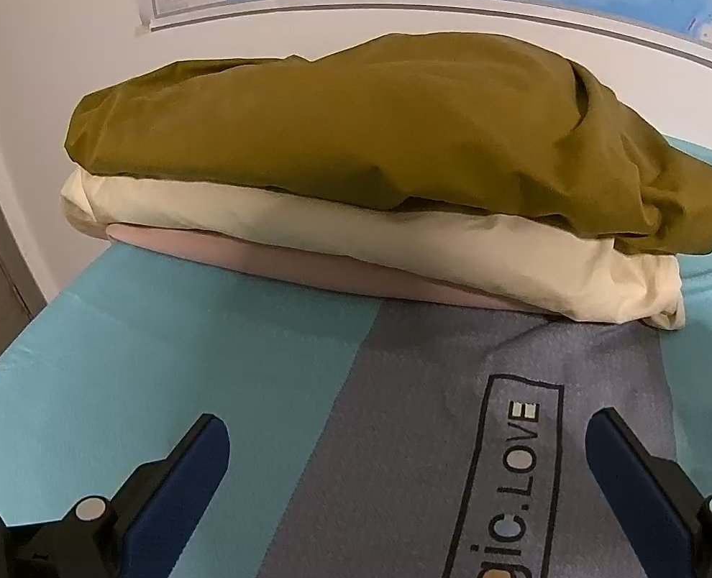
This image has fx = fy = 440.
The actual distance between the point at (x=69, y=329) and the point at (x=666, y=98) is close to 56.7 centimeters.
The actual distance between the point at (x=104, y=325) and the point at (x=689, y=221) is close to 35.0 centimeters.
The actual distance between the point at (x=598, y=60) and the point at (x=297, y=291) is close to 37.3 centimeters.
Of the point at (x=689, y=221) and the point at (x=297, y=291), the shallower in depth is the point at (x=689, y=221).
